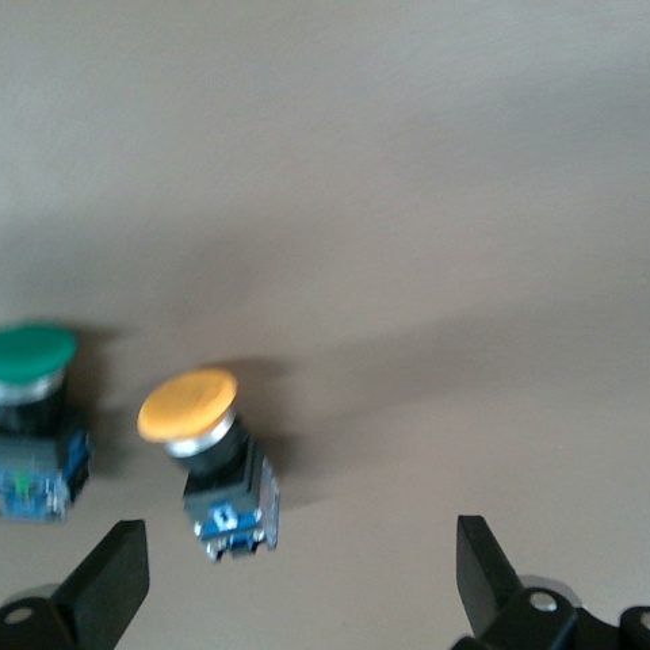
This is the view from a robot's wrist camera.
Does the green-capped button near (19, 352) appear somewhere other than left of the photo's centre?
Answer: no
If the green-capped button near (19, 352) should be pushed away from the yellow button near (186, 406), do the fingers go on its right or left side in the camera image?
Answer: right
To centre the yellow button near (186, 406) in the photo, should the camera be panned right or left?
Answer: left
